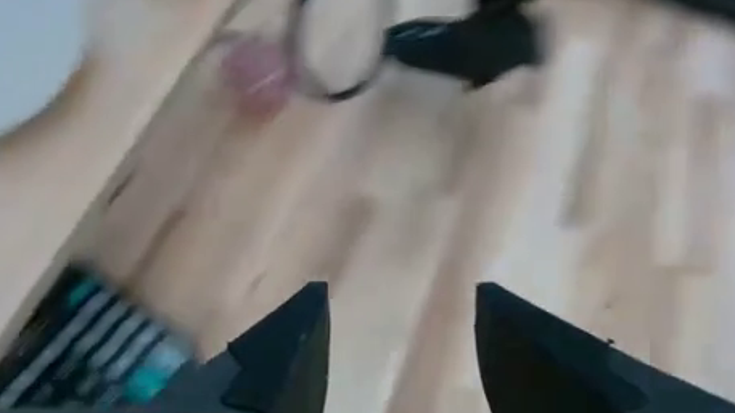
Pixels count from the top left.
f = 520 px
how far apart the spot at pixel x=602, y=147 and the calculator at pixel x=81, y=352
Measure in cm.
Answer: Close to 48.5 cm.
Out of the spot at pixel x=253, y=132 and the calculator at pixel x=81, y=352, which one is the farther away?
Answer: The more distant is the spot at pixel x=253, y=132.
Say how far the spot at pixel x=719, y=248 is from the spot at pixel x=298, y=147. Measure in cm.
Answer: Straight line: 39.4 cm.
If I'm looking through this camera, how far away is the spot at pixel x=298, y=147? Measure in cm.
Answer: 47.6 cm.
What's the distance from my viewpoint to the spot at pixel x=602, y=147? Measure in cm.
Answer: Somewhere near 51.6 cm.
Compared with the spot at pixel x=57, y=400, is the spot at pixel x=719, y=248 closer to the camera? True or false?
Answer: false
